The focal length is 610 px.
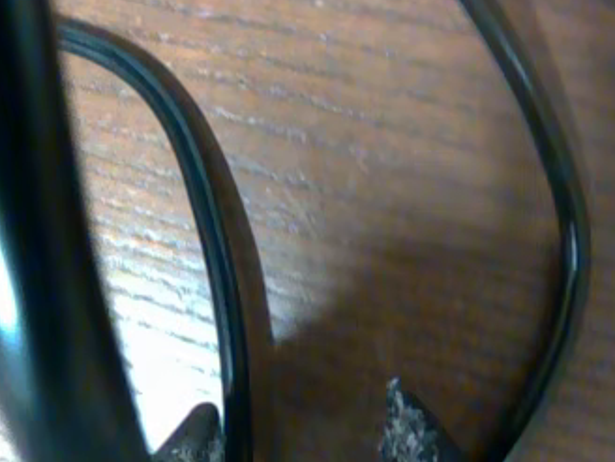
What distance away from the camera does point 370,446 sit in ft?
0.318

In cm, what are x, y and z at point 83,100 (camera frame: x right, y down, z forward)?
(-3.8, -2.2, 10.3)

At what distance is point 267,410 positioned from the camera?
99 mm

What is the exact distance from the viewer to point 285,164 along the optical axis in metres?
0.099

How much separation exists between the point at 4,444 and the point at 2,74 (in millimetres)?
65

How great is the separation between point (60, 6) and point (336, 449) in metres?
0.088

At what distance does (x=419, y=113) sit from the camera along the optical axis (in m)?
0.096

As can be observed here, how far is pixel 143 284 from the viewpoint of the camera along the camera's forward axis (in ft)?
0.333

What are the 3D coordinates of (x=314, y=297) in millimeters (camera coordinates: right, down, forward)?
(1, 11, 98)

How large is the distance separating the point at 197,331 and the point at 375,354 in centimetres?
2.9

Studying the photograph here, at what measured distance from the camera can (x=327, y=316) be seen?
0.321 feet

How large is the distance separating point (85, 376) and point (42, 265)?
21mm

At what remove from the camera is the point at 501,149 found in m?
0.095

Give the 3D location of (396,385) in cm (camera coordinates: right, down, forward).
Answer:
(1.4, 2.5, 9.6)

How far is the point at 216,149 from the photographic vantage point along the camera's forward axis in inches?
3.95

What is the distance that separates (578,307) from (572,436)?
20 millimetres

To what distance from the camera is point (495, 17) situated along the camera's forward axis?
9.5 centimetres

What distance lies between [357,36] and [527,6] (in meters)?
0.026
